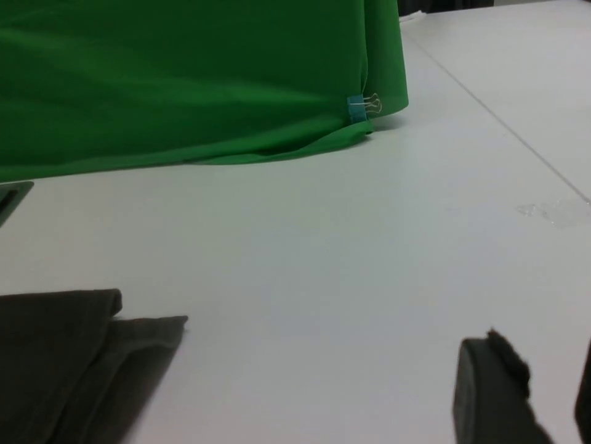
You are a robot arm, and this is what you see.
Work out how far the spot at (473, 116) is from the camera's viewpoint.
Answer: 70.0 cm.
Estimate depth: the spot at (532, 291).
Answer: Roughly 39.0 cm from the viewpoint.
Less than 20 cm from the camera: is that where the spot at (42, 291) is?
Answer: no
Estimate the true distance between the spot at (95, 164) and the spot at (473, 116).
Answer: Best guess: 46.3 cm.
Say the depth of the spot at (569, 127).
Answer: Roughly 63.2 cm.
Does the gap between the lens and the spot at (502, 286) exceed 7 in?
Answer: yes
